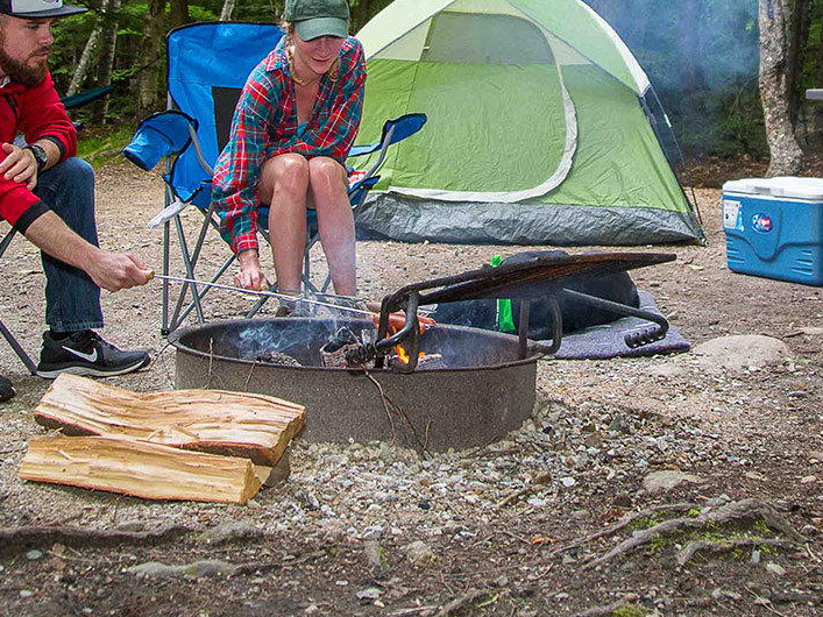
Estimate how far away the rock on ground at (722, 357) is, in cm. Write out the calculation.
Endpoints: (651, 367), (793, 358)
Actual span ≈ 38.6 cm
Apparent span = √((793 − 651)² + (367 − 358)²) = 142 px
Focal length ≈ 1320 px
Distance = focal length × actual span ÷ apparent span = 1320 × 38.6 ÷ 142 = 358.8 cm
